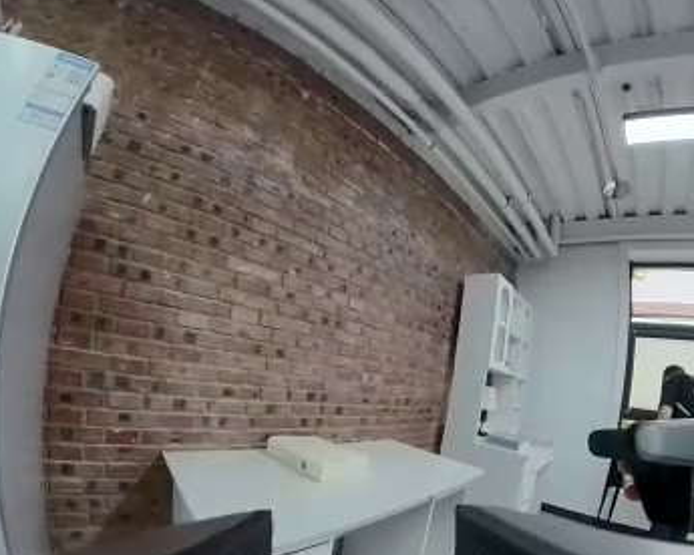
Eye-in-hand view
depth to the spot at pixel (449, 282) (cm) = 214.2
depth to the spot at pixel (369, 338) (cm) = 155.0
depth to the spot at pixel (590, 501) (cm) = 175.1
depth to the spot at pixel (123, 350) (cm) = 83.3
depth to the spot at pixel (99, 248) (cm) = 83.4
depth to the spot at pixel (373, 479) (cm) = 89.7
